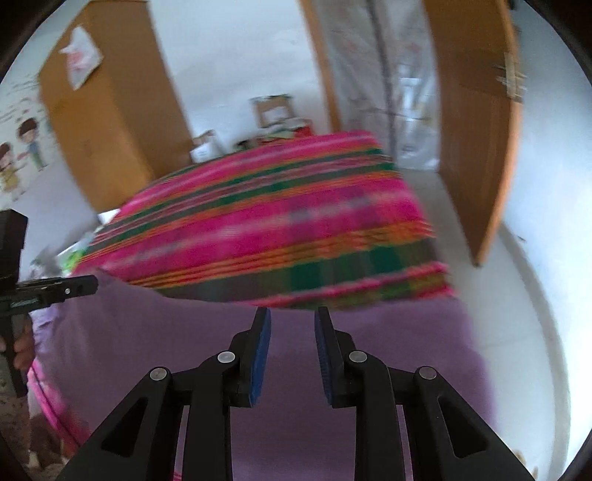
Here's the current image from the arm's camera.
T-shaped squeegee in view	No
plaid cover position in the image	259,229
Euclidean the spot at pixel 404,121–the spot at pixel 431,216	31.1 inches
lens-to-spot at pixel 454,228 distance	43.5 inches
